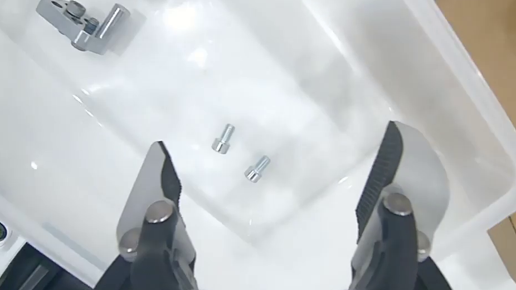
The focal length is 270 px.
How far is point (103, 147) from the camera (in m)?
0.211
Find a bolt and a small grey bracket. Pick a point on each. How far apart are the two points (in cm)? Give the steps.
Bolt: pixel (254, 171), depth: about 22.1 cm
Small grey bracket: pixel (68, 18), depth: about 16.4 cm
Difference across the image: about 15.5 cm
Depth difference = 22.1 - 16.4 = 5.7 cm
Total distance = sqrt(difference across the image^2 + depth difference^2) = sqrt(15.5^2 + 5.7^2) = 16.5 cm
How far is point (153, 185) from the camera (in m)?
0.095
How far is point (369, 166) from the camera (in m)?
0.227
